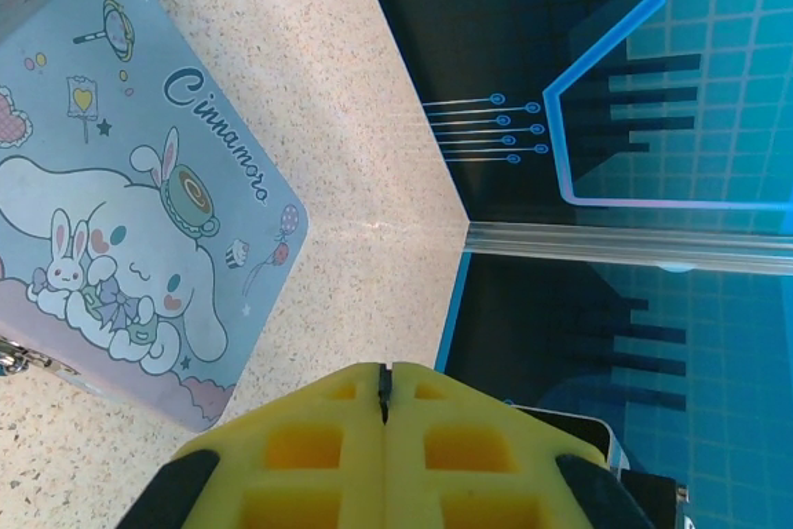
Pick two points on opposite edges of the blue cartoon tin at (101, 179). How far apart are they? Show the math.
Physical span ≈ 13.3 cm
Edges: (23, 346), (174, 26)
Apparent span = sqrt((174 - 23)^2 + (346 - 26)^2) = 354 px
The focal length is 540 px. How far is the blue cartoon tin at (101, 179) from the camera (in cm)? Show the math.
Distance = focal length * physical span / apparent span = 540 * 13.3 / 354 = 20.3 cm
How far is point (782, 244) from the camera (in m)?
0.69
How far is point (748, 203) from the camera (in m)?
0.66
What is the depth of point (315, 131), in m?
0.45
